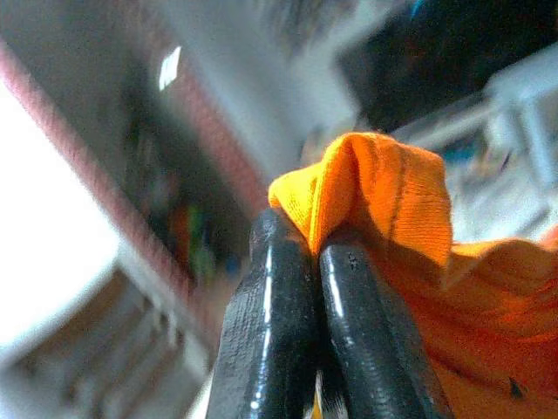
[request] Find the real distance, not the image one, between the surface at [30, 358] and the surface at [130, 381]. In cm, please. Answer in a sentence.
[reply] distance from the surface at [30, 358] to the surface at [130, 381] is roughly 25.6 cm
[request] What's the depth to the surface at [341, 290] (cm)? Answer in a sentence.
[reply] The range from the camera to the surface at [341, 290] is 6.6 cm.
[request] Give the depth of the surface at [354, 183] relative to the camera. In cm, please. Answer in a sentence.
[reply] The image puts the surface at [354, 183] at a depth of 8.9 cm.
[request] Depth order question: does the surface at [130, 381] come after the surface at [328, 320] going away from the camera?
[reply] yes
